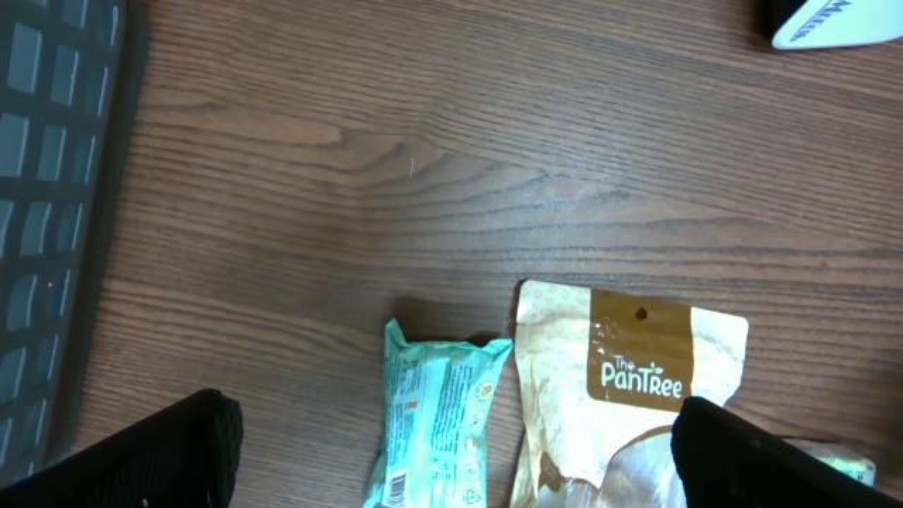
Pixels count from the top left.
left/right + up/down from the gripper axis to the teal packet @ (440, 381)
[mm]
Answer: The in-plane displacement from the gripper axis to the teal packet @ (440, 381) amounts to 7 mm to the left and 112 mm down.
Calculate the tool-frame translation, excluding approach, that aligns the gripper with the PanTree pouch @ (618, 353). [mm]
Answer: The gripper should go 100 mm to the right and 101 mm down.
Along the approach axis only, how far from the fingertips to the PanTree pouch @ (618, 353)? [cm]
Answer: Around 15.0 cm forward.
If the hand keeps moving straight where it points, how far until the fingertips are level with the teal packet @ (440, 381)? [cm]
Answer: Estimated 13.8 cm.
